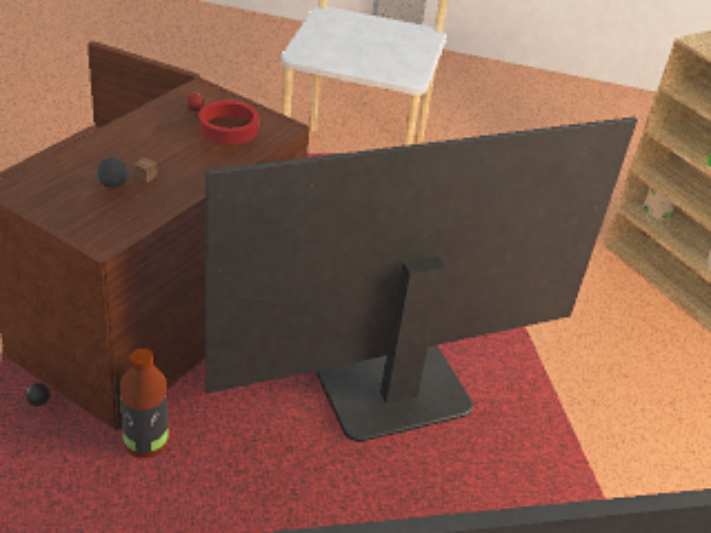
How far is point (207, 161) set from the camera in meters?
1.354

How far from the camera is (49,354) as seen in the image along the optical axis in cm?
135.9

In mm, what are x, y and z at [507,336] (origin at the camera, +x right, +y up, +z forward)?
(267, -122, 1608)

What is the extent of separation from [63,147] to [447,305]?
61.9cm

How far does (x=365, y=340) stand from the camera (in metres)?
1.371

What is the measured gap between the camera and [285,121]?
146.4cm

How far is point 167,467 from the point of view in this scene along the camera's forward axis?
1.321 metres

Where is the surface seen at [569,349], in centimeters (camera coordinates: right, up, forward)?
(58.1, -22.5, 248.5)

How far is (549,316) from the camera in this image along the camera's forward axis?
150.4 cm

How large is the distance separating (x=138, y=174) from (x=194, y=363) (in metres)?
0.339

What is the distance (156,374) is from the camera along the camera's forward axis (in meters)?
1.258

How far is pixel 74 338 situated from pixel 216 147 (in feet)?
1.150

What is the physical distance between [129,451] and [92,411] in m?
0.097

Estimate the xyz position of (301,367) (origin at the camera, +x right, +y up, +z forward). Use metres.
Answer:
(-0.081, -0.149, 1.355)

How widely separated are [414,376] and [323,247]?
0.318 metres

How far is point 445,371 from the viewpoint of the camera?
4.959ft

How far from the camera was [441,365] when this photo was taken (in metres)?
1.522

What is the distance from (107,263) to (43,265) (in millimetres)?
134
